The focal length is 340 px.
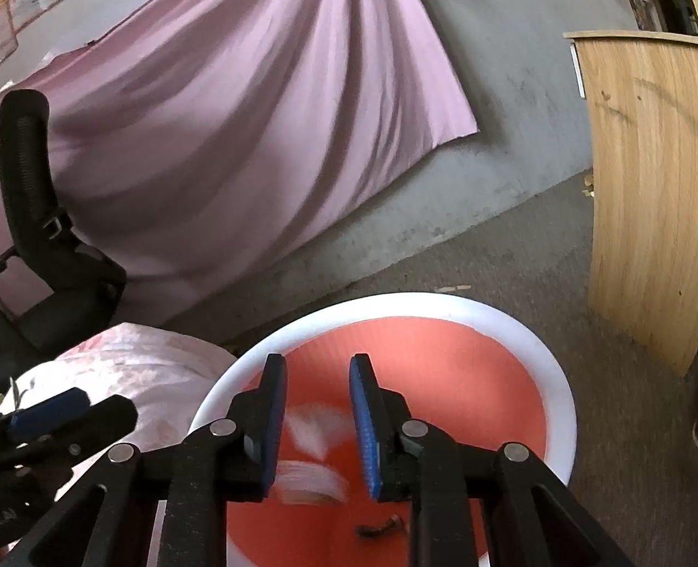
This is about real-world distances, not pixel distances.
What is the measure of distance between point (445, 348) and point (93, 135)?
106.3cm

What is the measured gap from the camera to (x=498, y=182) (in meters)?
1.315

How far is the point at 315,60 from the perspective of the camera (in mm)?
863

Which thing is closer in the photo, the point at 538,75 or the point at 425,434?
the point at 425,434

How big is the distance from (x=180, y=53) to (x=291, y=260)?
0.781 m

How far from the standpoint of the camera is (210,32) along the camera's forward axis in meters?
0.732

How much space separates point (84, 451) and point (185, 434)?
0.155 m

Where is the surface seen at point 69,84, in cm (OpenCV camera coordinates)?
(-80.7, -59.4, 60.3)

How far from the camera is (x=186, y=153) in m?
0.835

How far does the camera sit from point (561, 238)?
1.125m

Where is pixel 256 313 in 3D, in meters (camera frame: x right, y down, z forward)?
(-0.333, 0.110, 1.183)

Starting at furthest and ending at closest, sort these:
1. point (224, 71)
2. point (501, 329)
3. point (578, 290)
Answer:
1. point (578, 290)
2. point (224, 71)
3. point (501, 329)

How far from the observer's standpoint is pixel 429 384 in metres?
0.314

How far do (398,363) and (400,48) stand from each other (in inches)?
41.14

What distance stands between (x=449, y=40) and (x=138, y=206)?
123.8 cm

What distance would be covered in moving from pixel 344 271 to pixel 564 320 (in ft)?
2.546

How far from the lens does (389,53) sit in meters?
0.903

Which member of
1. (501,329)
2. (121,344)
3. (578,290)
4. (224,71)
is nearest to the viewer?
(501,329)

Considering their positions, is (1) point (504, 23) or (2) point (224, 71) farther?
(1) point (504, 23)

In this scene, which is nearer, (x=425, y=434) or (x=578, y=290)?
(x=425, y=434)

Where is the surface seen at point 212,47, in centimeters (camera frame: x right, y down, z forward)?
(-38.5, -70.1, 76.0)

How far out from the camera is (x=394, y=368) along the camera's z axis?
0.325m

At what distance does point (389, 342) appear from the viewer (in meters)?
0.322
